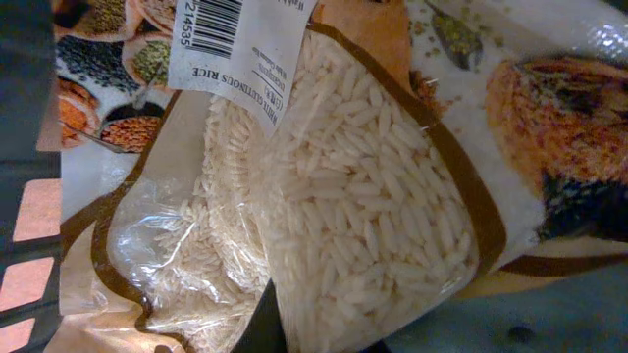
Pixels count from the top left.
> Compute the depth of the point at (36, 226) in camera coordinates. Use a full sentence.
Relative to the camera, the point at (36, 226) sits at a depth of 0.100 m.
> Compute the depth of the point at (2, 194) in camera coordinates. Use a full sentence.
Relative to the camera, the point at (2, 194) sits at a depth of 0.087 m.
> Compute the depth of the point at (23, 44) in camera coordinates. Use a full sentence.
Relative to the camera, the point at (23, 44) sits at a depth of 0.068 m.
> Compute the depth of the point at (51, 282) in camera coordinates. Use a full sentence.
Relative to the camera, the point at (51, 282) sits at a depth of 0.118 m.
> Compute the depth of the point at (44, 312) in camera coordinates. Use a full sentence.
Relative to the camera, the point at (44, 312) sits at a depth of 0.126 m.
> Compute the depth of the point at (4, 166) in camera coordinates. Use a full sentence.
Relative to the camera, the point at (4, 166) sits at a depth of 0.082 m.
